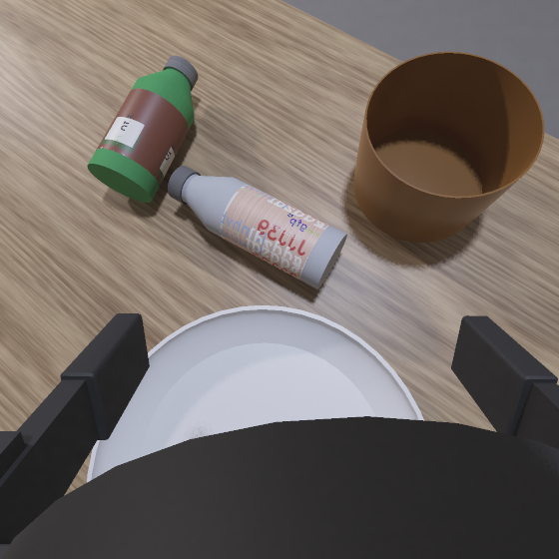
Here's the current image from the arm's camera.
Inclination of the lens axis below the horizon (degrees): 74
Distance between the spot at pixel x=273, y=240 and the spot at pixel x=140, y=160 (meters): 0.132
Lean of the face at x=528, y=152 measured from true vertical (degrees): 0
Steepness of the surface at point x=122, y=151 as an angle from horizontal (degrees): 16
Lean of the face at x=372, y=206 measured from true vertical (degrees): 2
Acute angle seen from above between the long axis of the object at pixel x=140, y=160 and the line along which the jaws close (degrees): 69
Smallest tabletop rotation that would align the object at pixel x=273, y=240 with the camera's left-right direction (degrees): 31
